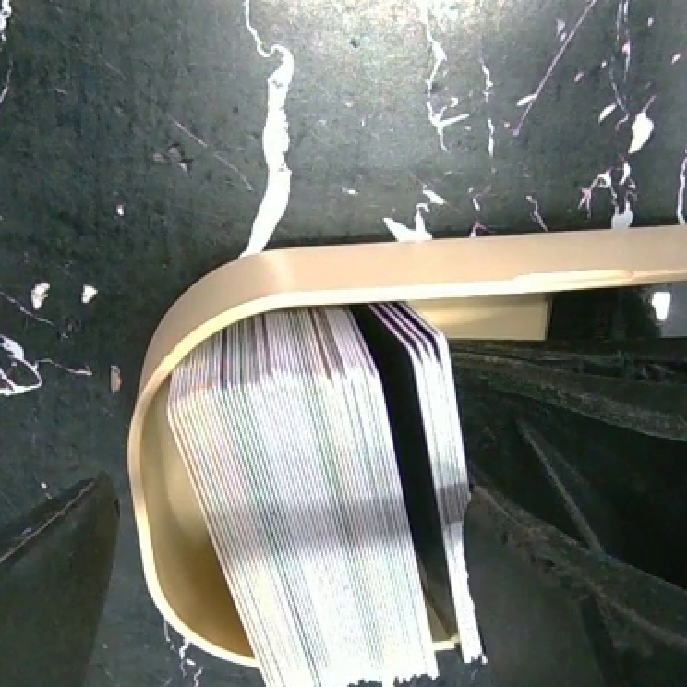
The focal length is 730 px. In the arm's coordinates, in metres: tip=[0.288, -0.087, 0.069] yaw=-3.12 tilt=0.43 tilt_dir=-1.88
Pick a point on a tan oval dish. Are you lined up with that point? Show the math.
Tan oval dish: pixel (482, 289)
Where the gripper would land: (286, 498)
Gap right in the picture ≈ 0.040 m
Gap up in the picture ≈ 0.040 m
Picture right, in the arm's axes = (cos(yaw), sin(yaw)) = (cos(-3.12), sin(-3.12)) = (-1.000, -0.022)
Picture up, in the arm's axes = (-sin(yaw), cos(yaw)) = (0.022, -1.000)
Move = gap right * picture right + gap up * picture up = 0.040 * (-1.000, -0.022) + 0.040 * (0.022, -1.000) = (-0.039, -0.041) m
New position = tip + move = (0.288, -0.087) + (-0.039, -0.041) = (0.249, -0.128) m
Length of the move = sqrt((-0.039)^2 + (-0.041)^2) = 0.057 m
Lined up (within 0.02 m)? 0.057 >= 0.02, so no
